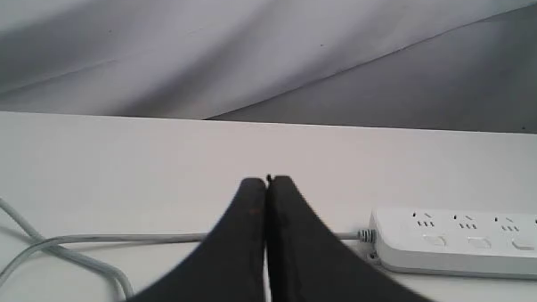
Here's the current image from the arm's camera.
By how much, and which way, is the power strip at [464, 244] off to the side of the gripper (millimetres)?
right by 186
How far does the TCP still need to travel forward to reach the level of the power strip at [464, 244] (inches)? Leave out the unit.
9.4
